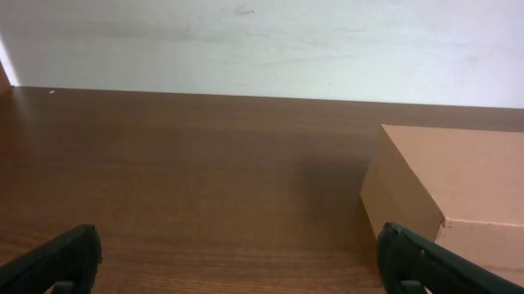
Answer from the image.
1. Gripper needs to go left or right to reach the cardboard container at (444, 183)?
right
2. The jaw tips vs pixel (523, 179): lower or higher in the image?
lower
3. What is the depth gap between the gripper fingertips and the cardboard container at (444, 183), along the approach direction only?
10.0 cm
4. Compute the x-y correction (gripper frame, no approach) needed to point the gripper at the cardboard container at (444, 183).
right 14.8 cm, then down 5.0 cm
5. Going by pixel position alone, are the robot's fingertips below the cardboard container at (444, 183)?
yes
